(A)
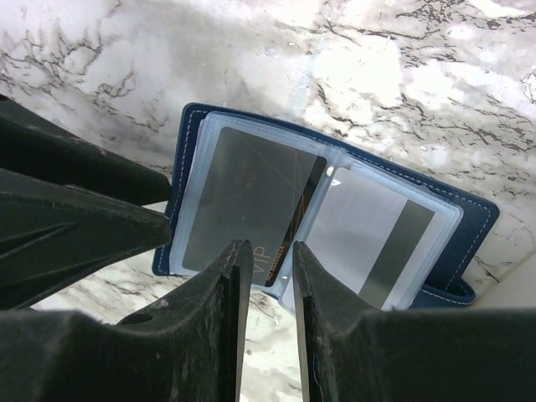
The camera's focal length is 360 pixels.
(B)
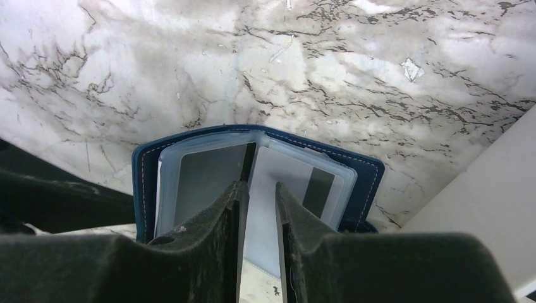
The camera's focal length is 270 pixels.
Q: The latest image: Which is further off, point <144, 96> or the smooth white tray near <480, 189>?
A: point <144, 96>
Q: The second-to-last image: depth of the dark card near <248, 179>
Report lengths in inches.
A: 7.0 inches
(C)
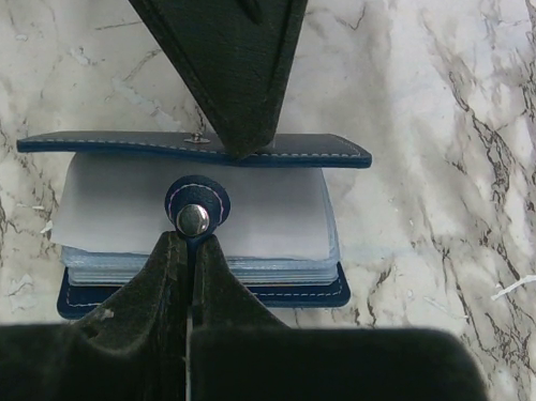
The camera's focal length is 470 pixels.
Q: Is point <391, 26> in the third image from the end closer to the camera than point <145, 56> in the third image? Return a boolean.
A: true
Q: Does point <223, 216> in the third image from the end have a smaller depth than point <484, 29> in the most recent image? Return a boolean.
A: true
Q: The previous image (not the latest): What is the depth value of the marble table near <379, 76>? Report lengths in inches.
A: 5.6 inches
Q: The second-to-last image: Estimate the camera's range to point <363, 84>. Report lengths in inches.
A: 5.8 inches
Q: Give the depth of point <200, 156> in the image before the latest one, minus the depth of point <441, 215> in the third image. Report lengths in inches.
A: -3.1 inches
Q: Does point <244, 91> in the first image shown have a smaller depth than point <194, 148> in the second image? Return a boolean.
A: false
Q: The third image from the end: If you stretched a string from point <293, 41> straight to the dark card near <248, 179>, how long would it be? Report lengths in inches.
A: 2.7 inches
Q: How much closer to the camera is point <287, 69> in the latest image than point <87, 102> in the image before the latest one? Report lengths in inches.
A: 3.9 inches
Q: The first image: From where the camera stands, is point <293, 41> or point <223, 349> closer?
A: point <223, 349>
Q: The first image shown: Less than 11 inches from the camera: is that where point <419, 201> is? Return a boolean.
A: true
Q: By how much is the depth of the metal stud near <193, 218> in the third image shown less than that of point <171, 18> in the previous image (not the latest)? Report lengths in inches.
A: 1.5 inches
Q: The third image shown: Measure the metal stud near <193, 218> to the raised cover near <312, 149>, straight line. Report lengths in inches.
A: 1.8 inches
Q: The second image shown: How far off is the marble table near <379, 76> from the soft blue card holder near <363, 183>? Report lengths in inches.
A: 2.4 inches
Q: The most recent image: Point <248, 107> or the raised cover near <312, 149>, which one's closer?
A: point <248, 107>
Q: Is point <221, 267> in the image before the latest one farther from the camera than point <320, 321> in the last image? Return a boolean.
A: false
